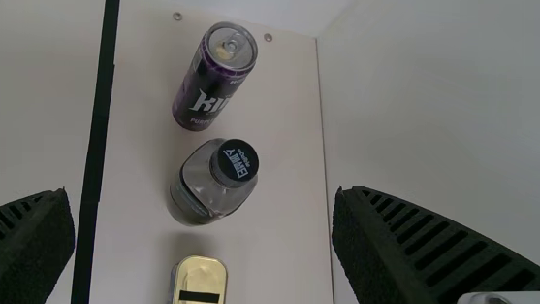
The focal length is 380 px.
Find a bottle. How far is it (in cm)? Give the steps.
Position in the image: (211, 190)
Edge pixels: (190, 156), (240, 206)
Size in the image = √((240 − 190)² + (206 − 156)²) = 71 px
Physical size ≈ 6.5 cm
Depth = focal length × physical size ÷ size in the image = 380 × 6.5 ÷ 71 = 34.8 cm
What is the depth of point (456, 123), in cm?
35.5
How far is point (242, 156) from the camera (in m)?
0.323
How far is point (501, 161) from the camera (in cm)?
31.0
